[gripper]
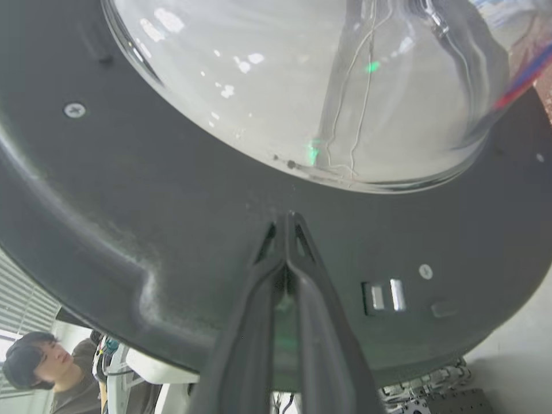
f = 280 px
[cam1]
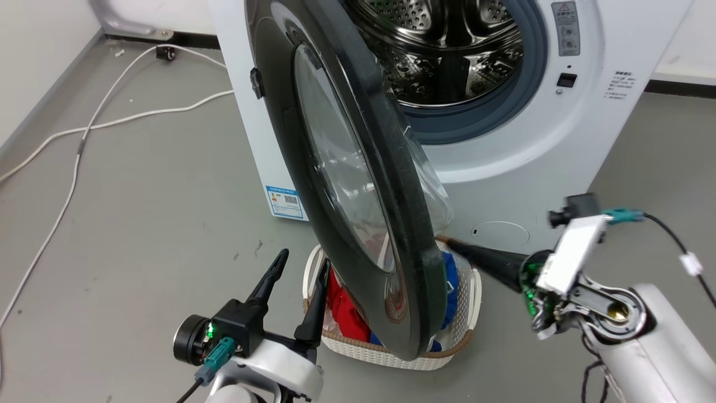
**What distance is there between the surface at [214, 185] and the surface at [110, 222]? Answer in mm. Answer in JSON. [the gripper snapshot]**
{"result_mm": 47}

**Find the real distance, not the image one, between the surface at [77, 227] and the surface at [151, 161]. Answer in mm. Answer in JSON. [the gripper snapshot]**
{"result_mm": 42}

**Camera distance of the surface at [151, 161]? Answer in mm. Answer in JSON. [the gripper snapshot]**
{"result_mm": 135}

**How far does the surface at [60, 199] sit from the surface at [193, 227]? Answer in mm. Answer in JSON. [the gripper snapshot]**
{"result_mm": 53}

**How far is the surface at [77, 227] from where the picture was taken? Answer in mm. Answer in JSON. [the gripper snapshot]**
{"result_mm": 112}

